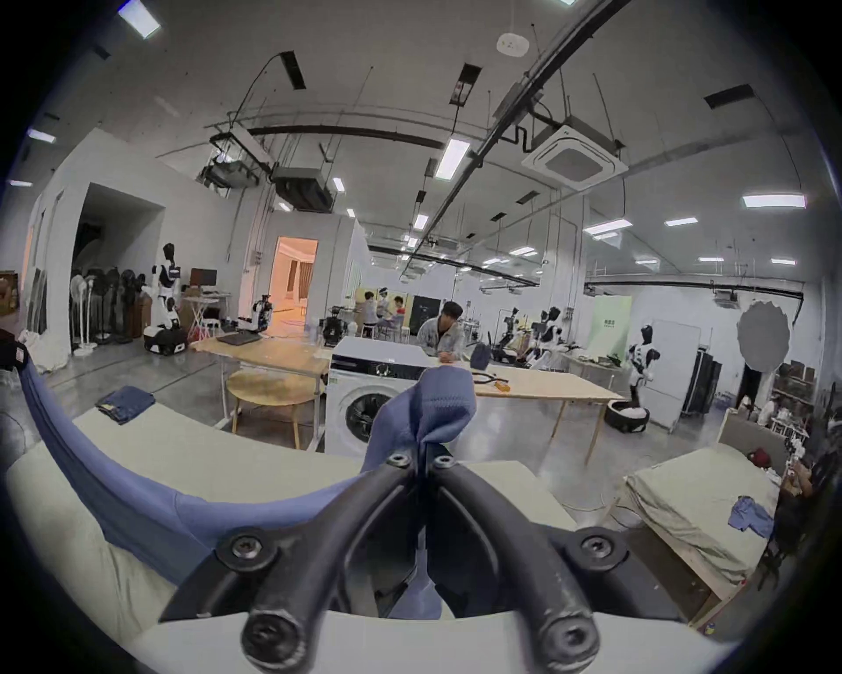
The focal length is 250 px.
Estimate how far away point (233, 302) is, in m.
4.71
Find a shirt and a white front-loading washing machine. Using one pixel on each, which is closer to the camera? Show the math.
Shirt: pixel (451, 342), depth ≈ 242.7 cm
White front-loading washing machine: pixel (369, 371), depth ≈ 132.6 cm
Compare the depths: 132.6 < 242.7
Answer: white front-loading washing machine
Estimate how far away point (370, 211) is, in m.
8.05
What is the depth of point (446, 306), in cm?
241.3
